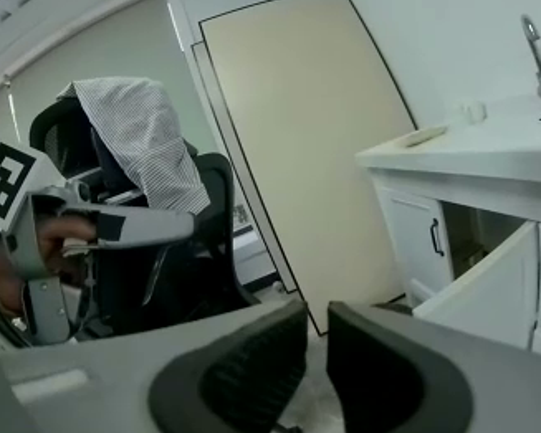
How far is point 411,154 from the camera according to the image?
510mm

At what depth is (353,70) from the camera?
3.638ft

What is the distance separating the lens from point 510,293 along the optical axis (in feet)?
1.010

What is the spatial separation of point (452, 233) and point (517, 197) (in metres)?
0.338

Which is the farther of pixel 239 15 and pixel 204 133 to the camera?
pixel 204 133

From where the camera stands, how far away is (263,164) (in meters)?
1.173

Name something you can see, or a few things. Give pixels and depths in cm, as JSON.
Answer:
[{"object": "beige board", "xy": [301, 137], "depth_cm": 114.8}, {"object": "faucet", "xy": [538, 63], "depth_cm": 33.9}]

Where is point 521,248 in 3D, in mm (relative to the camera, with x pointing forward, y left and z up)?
(286, -400, -70)

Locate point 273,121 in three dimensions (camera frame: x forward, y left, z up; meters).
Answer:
(1.156, -0.007, 0.458)

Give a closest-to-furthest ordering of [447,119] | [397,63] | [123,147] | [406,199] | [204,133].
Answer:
[123,147]
[406,199]
[447,119]
[397,63]
[204,133]

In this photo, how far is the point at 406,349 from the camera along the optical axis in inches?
2.60

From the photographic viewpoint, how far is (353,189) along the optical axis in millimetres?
1142

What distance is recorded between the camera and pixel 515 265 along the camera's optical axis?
291mm

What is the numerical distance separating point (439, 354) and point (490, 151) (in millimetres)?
394

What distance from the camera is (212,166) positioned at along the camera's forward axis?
589 mm

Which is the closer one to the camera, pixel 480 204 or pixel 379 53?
pixel 480 204

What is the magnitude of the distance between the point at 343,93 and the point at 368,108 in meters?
0.149

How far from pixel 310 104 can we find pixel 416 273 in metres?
0.904
